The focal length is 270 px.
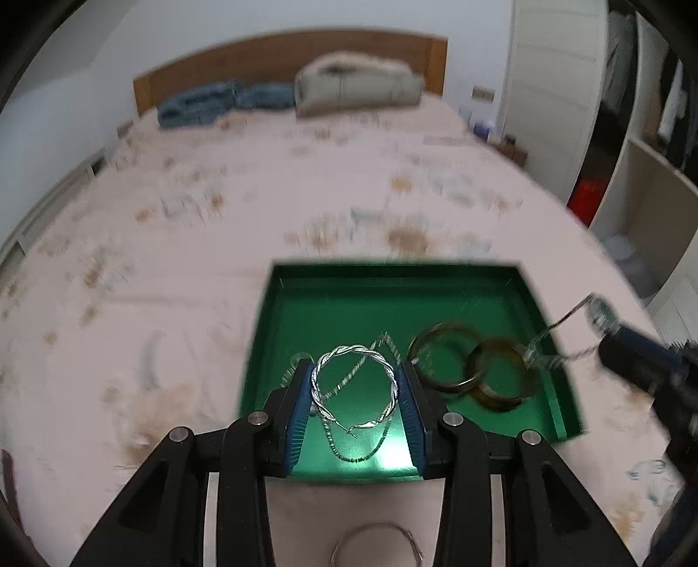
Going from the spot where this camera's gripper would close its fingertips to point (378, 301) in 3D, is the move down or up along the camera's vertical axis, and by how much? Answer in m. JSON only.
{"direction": "up", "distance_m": 0.031}

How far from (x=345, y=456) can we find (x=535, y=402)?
0.188 m

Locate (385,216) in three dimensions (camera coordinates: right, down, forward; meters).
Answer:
(0.046, -0.124, 0.401)

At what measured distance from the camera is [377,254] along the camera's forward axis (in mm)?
334

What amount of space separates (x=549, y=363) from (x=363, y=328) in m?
0.203

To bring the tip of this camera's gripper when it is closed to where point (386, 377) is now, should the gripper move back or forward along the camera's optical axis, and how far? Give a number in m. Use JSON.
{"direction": "forward", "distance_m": 0.101}

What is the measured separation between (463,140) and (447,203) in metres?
0.550

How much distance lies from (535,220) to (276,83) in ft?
4.549

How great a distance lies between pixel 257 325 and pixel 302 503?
0.159 m

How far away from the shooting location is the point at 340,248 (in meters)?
0.342

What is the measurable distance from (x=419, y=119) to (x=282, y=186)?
73.0cm

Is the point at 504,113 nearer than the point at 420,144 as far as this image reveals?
No

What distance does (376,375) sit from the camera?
233 mm

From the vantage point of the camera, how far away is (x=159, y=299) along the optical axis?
0.282m

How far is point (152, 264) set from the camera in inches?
12.88

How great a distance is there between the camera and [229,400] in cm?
20.9

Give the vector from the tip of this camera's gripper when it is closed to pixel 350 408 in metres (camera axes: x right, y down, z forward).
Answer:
(-0.004, 0.058, 0.082)

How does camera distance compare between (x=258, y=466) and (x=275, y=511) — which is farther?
(x=275, y=511)

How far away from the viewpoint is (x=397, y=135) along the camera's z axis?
74.4 cm

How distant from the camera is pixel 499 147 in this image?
1132 mm

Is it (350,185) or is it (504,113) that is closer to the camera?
(350,185)

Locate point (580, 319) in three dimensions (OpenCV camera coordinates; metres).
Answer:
(0.306, 0.030, 0.269)

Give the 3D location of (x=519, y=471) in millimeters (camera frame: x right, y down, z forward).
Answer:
(46, 49, 53)

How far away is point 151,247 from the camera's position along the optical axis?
1.169 feet

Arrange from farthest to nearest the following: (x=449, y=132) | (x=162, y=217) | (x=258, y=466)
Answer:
(x=449, y=132), (x=162, y=217), (x=258, y=466)

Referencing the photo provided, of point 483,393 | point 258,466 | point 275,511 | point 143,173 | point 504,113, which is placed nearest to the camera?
point 258,466

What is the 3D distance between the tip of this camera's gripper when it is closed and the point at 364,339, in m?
0.129
